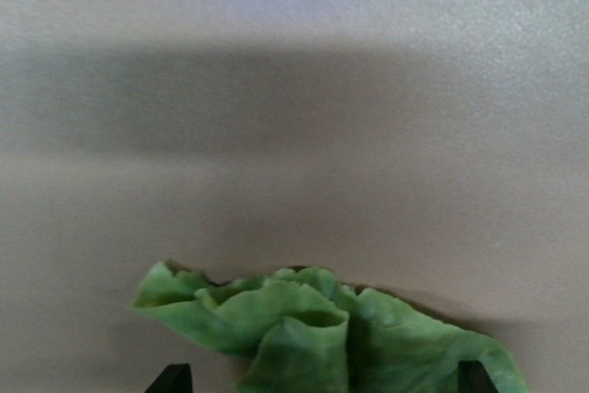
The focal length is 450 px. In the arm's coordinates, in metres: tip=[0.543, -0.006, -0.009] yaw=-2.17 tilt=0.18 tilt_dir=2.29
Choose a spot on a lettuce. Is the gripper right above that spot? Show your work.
Lettuce: pixel (342, 391)
Spot straight below the gripper: (326, 369)
Offset right in the picture ≈ 0.006 m
Offset up in the picture ≈ 0.003 m
Picture right, in the arm's axes = (cos(yaw), sin(yaw)) = (cos(-2.17), sin(-2.17)) = (-0.564, -0.826)
Picture up, in the arm's axes = (-sin(yaw), cos(yaw)) = (0.826, -0.564)
Move = offset right × picture right + offset up × picture up = 0.006 × (-0.564, -0.826) + 0.003 × (0.826, -0.564) = (-0.001, -0.007) m
Target = tip + move = (0.543, -0.006) + (-0.001, -0.007) = (0.542, -0.013) m
Distance to move = √((-0.001)² + (-0.007)²) = 0.007 m
Lined up (within 0.02 m)? 0.007 < 0.02, so yes
